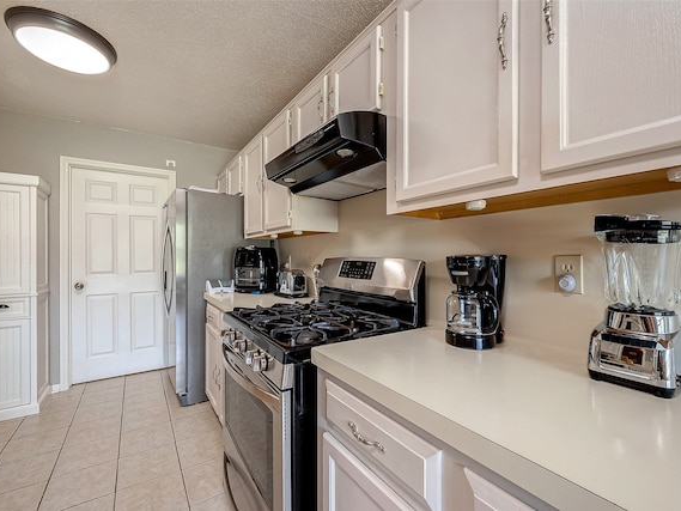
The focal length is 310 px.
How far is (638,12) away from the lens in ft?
2.10

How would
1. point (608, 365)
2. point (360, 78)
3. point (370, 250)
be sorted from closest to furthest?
1. point (608, 365)
2. point (360, 78)
3. point (370, 250)

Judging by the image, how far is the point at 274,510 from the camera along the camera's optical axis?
1037 mm

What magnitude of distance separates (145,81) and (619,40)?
8.29ft

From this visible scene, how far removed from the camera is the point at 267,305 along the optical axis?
198 cm

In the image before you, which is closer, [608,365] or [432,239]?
[608,365]

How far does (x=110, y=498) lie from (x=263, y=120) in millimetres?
2748

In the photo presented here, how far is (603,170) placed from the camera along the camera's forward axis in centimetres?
70

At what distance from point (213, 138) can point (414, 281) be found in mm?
2750

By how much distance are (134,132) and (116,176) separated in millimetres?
473

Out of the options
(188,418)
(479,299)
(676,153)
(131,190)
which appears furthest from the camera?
(131,190)

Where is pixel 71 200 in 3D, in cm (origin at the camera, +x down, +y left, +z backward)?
(-51, 250, -281)

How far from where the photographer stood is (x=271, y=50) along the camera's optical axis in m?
1.81

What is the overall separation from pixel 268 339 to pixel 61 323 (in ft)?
9.15

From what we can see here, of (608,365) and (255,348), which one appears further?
(255,348)

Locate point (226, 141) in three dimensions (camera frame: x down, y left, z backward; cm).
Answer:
(-121, 121, -328)

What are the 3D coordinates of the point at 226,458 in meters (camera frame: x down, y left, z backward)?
(1.03, 0.58, -1.56)

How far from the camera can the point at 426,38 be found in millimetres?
1047

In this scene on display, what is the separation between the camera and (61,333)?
2.74 m

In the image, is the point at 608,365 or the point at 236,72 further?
the point at 236,72

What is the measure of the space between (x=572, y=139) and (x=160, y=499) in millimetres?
2186

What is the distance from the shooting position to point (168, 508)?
1469 mm

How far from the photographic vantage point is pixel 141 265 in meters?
3.15
